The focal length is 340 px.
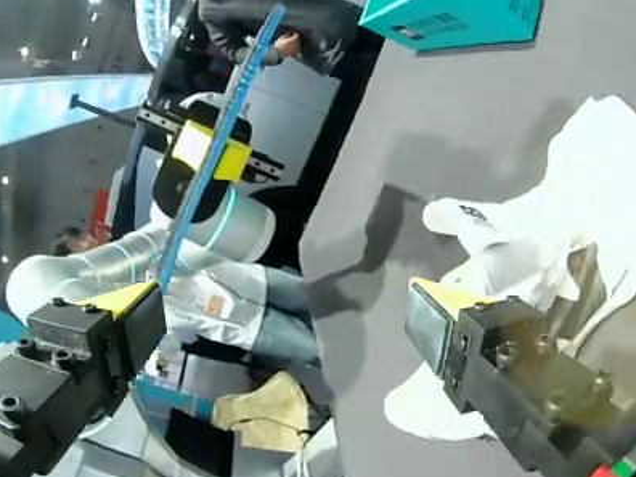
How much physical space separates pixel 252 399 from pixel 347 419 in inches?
63.94

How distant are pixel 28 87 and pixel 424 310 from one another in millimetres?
6069

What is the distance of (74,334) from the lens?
64 mm

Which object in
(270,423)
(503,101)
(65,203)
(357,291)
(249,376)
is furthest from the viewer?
(65,203)

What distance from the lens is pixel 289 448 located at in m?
1.11

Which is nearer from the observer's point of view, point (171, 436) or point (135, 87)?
point (171, 436)

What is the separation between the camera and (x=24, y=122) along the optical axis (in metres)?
3.75

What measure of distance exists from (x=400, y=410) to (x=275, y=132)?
244.3 centimetres

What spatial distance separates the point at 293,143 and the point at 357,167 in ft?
5.97

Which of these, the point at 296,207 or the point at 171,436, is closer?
the point at 171,436

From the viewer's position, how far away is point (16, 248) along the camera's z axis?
182.51 inches

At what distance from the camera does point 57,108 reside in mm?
4097

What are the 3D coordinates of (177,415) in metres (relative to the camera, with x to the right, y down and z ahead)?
(-0.453, 0.640, 0.998)

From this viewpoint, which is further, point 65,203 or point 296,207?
point 65,203

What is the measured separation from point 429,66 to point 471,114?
0.20 m

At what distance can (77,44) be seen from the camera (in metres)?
3.80

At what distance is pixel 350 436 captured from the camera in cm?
45.0

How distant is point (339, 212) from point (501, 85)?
1.692 ft

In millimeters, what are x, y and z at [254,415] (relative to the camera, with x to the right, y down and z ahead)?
(-341, 1080, 1827)

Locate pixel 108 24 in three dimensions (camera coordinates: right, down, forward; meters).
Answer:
(-3.356, -3.264, 3.871)

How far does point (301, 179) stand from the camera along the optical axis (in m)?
2.63

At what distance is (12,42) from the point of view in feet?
9.32

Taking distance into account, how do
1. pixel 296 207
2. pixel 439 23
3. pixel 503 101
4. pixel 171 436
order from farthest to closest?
pixel 296 207, pixel 171 436, pixel 439 23, pixel 503 101
